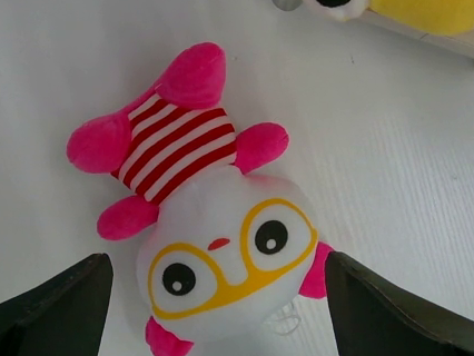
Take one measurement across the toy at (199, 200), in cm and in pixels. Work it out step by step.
Physical span ≈ 16.6 cm
Endpoints: (150, 86), (254, 325)
Span in pixels = √((254 − 150)² + (325 − 86)²) = 261 px
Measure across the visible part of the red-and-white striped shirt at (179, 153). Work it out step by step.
Physical span ≈ 6.1 cm
Endpoints: (132, 143), (228, 164)
Span in pixels = √((228 − 132)² + (164 − 143)²) = 98 px
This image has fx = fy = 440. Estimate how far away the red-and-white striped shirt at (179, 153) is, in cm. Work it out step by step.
Distance from the camera = focal length × physical span / span in pixels = 440 × 6.1 / 98 = 27.4 cm
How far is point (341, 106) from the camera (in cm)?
32.3
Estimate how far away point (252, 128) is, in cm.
27.7
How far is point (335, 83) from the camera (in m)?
0.322
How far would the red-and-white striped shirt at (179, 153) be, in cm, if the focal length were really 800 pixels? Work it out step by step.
Distance from the camera = focal length × physical span / span in pixels = 800 × 6.1 / 98 = 49.8 cm
